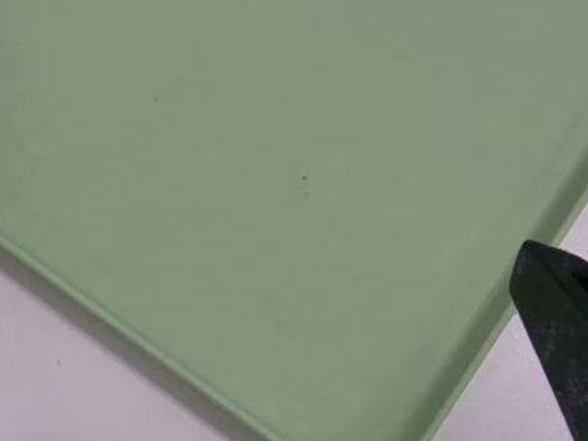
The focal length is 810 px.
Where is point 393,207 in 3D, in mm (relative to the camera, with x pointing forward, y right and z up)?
(309, 35, 4)

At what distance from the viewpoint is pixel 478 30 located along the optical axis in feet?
1.099

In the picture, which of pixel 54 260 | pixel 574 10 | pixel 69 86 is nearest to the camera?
pixel 54 260

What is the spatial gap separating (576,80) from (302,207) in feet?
0.382

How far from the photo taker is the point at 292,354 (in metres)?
0.289

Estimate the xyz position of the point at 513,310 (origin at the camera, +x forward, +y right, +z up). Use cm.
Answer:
(30.0, 7.6, -3.3)

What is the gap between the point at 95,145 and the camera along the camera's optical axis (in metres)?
0.304

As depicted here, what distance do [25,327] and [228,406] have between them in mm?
81

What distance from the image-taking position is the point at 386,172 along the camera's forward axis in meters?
0.313

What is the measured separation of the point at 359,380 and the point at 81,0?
18.4 centimetres

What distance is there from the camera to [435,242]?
0.307 metres

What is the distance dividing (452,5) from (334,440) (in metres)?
0.175

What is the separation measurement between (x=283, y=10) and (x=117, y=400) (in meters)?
0.165

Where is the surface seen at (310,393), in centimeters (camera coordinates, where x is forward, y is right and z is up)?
(28.6, 0.5, -6.1)

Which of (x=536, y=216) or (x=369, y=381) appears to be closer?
(x=369, y=381)

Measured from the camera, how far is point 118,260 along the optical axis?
291 mm

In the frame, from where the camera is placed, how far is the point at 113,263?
0.291 metres

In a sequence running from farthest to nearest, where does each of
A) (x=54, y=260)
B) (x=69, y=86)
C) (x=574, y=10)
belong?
(x=574, y=10) > (x=69, y=86) > (x=54, y=260)

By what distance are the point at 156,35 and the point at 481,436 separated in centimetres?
19.3

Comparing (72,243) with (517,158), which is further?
(517,158)

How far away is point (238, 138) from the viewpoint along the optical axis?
0.311 metres

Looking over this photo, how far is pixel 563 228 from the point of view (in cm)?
31.0

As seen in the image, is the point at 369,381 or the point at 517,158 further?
the point at 517,158
